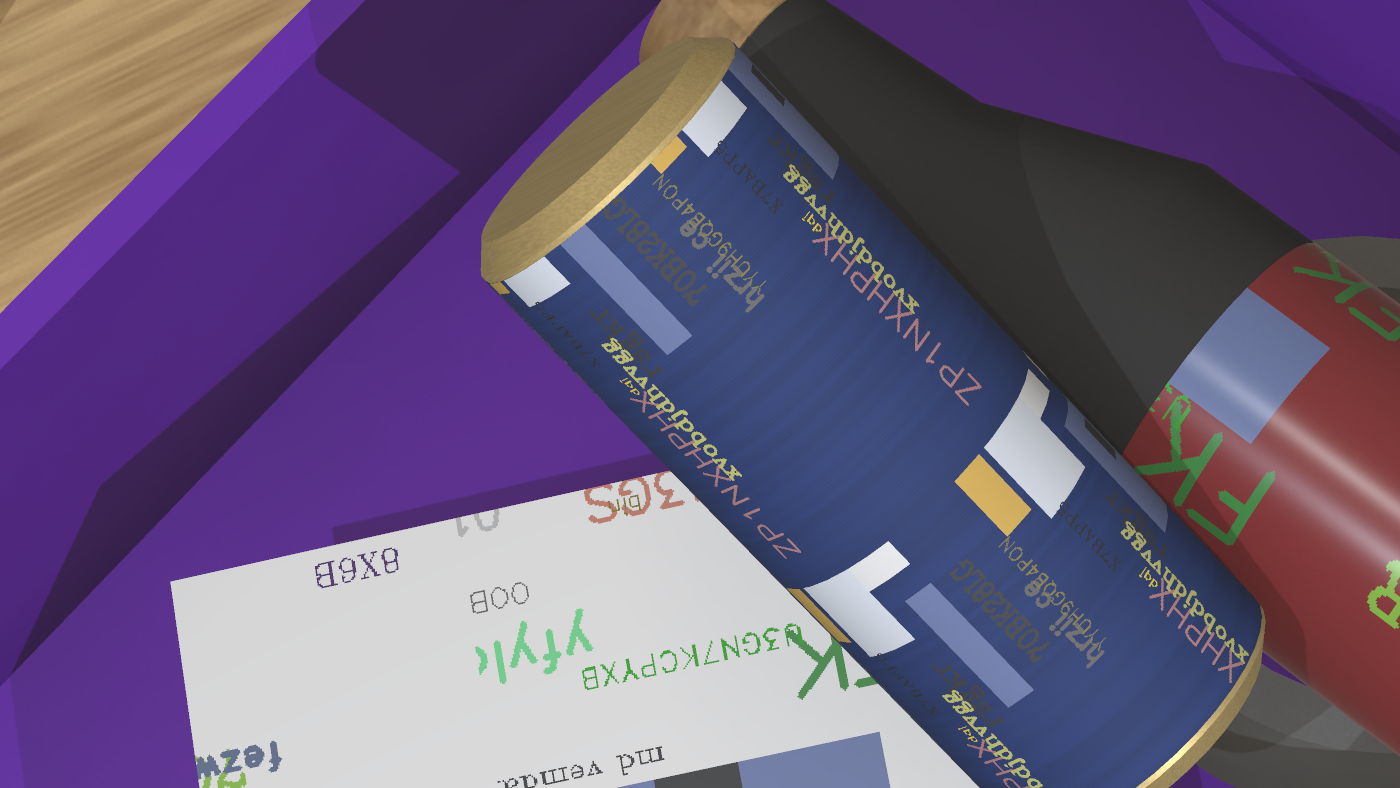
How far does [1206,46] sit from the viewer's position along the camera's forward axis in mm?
780

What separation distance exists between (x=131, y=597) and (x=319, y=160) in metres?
0.105

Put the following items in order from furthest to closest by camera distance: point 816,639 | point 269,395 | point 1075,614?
point 269,395
point 816,639
point 1075,614

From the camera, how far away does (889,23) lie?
0.783 metres

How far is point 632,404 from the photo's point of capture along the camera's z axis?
0.610 meters

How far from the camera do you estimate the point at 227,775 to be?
2.226 ft

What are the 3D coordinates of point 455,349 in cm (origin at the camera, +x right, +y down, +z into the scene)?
(-4.7, -0.9, 76.3)

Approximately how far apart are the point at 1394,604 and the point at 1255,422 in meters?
0.037

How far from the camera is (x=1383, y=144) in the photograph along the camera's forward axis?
773mm

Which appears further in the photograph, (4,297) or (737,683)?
(4,297)

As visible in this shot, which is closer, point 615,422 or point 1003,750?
point 1003,750

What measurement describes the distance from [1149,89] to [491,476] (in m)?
0.149

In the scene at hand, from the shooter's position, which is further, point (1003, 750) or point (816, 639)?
point (816, 639)

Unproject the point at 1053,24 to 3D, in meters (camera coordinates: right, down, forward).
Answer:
(0.069, -0.072, 0.782)

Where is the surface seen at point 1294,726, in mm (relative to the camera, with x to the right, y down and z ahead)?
(103, 57, 688)

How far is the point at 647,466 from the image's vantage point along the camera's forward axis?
755 mm

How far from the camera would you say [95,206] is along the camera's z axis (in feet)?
2.549

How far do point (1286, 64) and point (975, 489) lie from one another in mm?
202

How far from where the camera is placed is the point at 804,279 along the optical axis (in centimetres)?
59.8

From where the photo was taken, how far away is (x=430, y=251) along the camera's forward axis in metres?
0.770

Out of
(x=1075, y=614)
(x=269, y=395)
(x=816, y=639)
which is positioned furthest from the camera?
(x=269, y=395)

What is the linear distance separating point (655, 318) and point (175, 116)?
8.40 inches

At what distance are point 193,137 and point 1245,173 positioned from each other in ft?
0.733
